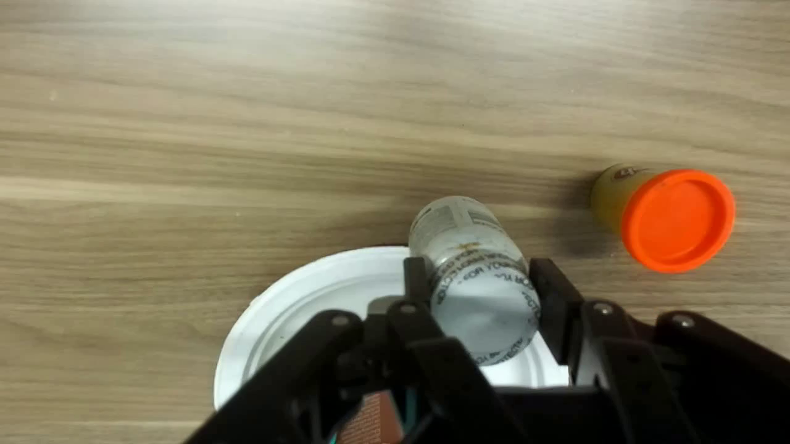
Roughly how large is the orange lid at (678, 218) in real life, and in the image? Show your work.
Actual span ≈ 5.1 cm
Opposite edges: (638, 259), (718, 179)
Span in the image = √((718 − 638)² + (259 − 179)²) = 113 px
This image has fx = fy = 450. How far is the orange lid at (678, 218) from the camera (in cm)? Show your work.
Distance = focal length × actual span ÷ span in the image = 450 × 5.1 ÷ 113 = 20.3 cm
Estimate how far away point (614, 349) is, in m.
0.100
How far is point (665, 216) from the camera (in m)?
0.217
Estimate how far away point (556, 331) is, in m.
0.141
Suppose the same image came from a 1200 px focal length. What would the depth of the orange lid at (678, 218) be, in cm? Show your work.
Distance = focal length × actual span ÷ span in the image = 1200 × 5.1 ÷ 113 = 54.2 cm
